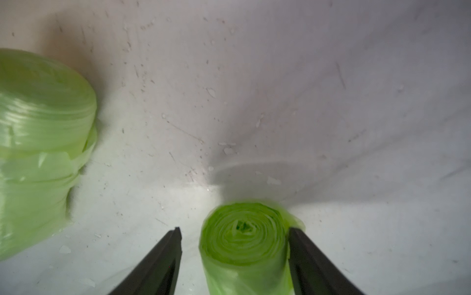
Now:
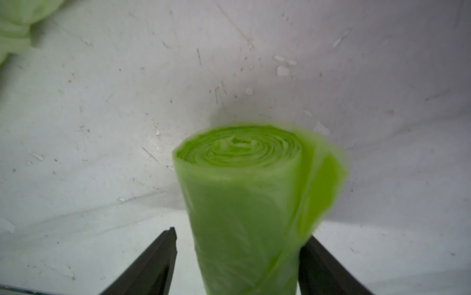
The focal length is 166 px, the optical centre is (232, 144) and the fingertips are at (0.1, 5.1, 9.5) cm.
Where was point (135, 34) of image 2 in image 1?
[132, 154]
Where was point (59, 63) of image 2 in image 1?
[96, 180]
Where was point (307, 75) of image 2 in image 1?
[246, 149]
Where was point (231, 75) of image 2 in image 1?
[195, 161]
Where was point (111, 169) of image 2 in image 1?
[141, 236]
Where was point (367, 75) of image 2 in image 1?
[290, 137]
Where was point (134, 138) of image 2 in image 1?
[148, 213]
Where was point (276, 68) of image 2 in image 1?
[223, 150]
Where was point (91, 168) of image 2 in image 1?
[129, 237]
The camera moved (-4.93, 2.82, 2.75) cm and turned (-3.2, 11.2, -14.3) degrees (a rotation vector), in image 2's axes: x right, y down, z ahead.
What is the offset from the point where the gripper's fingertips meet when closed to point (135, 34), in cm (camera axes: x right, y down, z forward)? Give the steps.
Match in image 1: (132, 154)
Lens distortion: small, but non-square pixels can throw off triangulation
Estimated depth: about 7.9 cm
Right of the camera: about -4.7 cm
Down from the camera: about -4.9 cm
Offset = (right, down, depth) - fingertips = (-4.7, -4.9, 7.9) - (0.1, 5.1, 9.5) = (-4.8, -10.0, -1.6) cm
Is that point where the fingertips would close? no
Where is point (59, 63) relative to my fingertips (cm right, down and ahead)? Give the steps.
Match in image 1: (96, 180)
Lens distortion: small, but non-square pixels can throw off triangulation
Estimated depth: about 8.5 cm
Right of the camera: about -9.0 cm
Down from the camera: about -3.9 cm
Offset = (right, down, depth) - fingertips = (-9.0, -3.9, 8.5) - (0.1, 5.1, 9.5) = (-9.1, -9.0, -1.0) cm
Is that point where the fingertips would close? no
